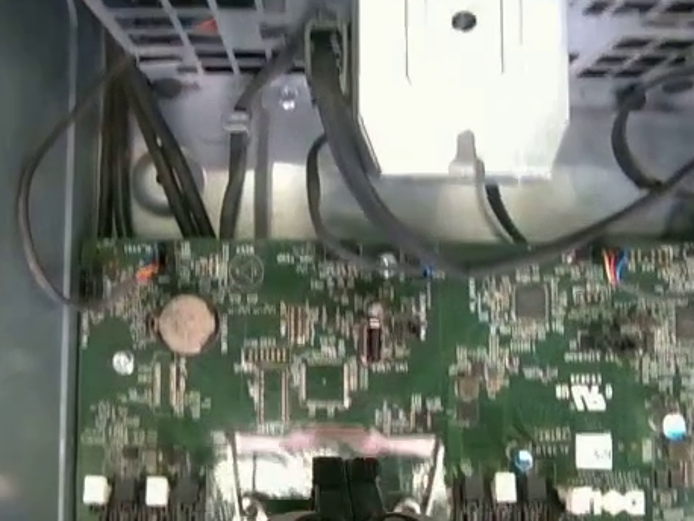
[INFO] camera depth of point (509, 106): 14 centimeters.
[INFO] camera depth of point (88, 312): 21 centimeters.
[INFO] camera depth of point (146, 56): 20 centimeters.
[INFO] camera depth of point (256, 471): 21 centimeters.
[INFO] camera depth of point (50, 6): 19 centimeters.
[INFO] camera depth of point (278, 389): 21 centimeters.
